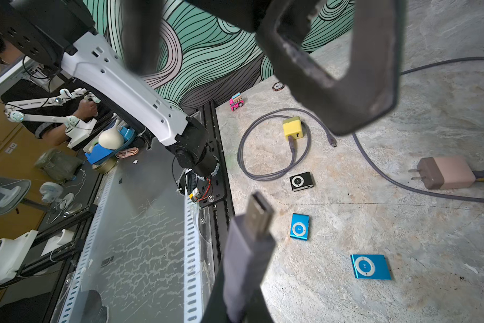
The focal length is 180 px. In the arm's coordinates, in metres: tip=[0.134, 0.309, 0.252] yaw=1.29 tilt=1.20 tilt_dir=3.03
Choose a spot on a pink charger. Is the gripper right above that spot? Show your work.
Pink charger: at (446, 173)
Spot straight below the gripper: (298, 305)
Offset right in the image ≈ 0.239 m
Offset up in the image ≈ 0.135 m
Image right, in the arm's axes = (cos(yaw), sin(yaw)) = (cos(1.29), sin(1.29)) = (0.277, 0.961)
Image up, in the arm's axes = (-sin(yaw), cos(yaw)) = (-0.961, 0.277)
Move = offset right · image right + offset up · image up = 0.239 · (0.277, 0.961) + 0.135 · (-0.961, 0.277) = (-0.064, 0.267) m
New position = tip + move = (0.134, 0.309) + (-0.064, 0.267) = (0.070, 0.576) m
Length of the move = √((-0.064)² + 0.267²) = 0.275 m
Lined up (within 0.02 m)? 0.275 ≥ 0.02, so no
